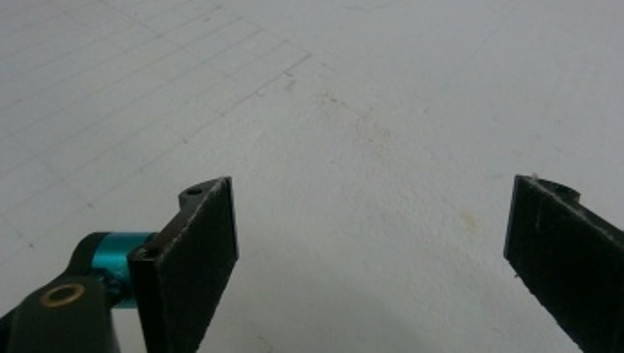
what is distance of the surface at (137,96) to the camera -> Estimated at 20.1 centimeters.
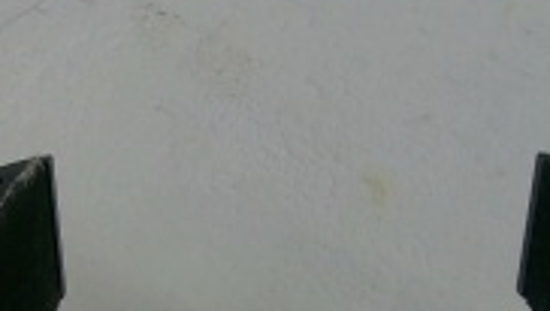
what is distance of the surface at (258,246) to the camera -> Estimated at 16.3 centimeters.
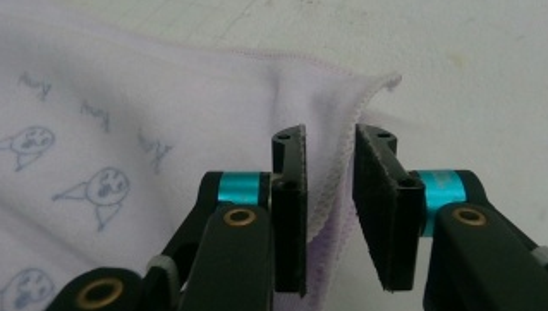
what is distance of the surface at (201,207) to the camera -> Estimated at 7.7 centimeters.
